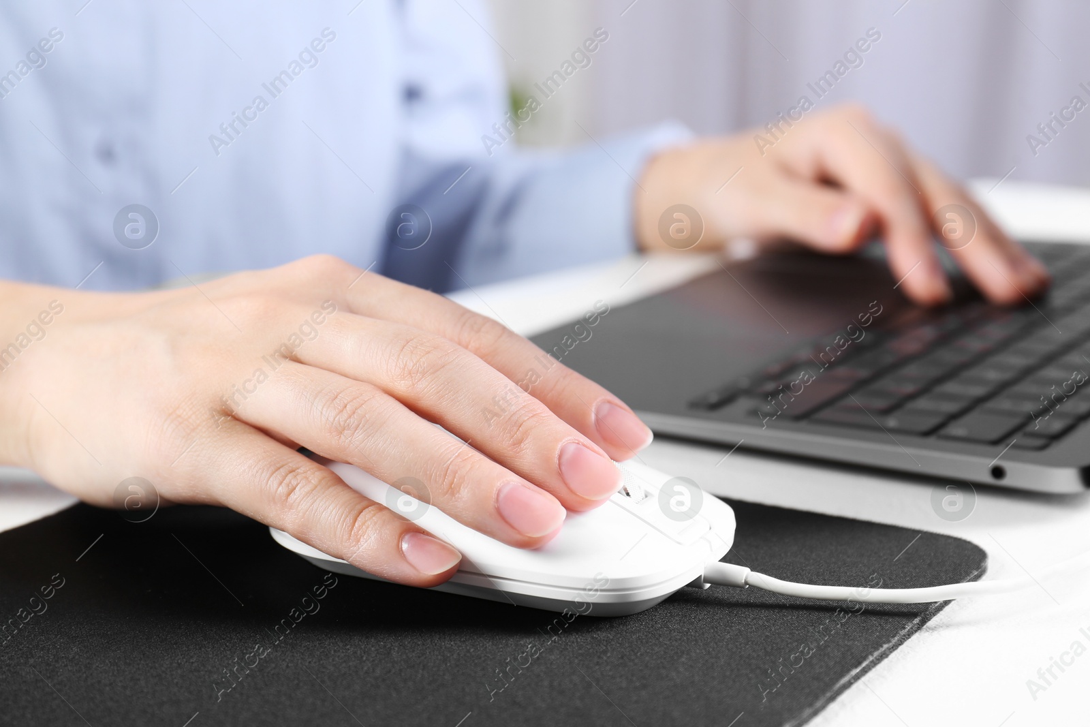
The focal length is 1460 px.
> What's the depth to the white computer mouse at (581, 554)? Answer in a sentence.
The white computer mouse at (581, 554) appears at a camera distance of 0.313 meters.
